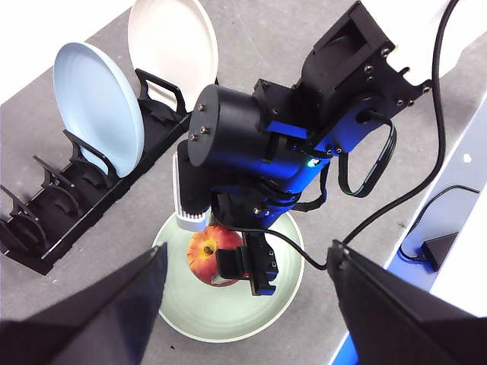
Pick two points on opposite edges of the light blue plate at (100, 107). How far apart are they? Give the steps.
Actual span: about 19.5 cm
Edges: (72, 43), (126, 175)
Apparent span = sqrt((126 - 72)^2 + (175 - 43)^2) = 143 px
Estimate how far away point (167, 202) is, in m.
0.52
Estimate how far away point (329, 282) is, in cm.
42.3
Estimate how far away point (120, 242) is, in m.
0.50
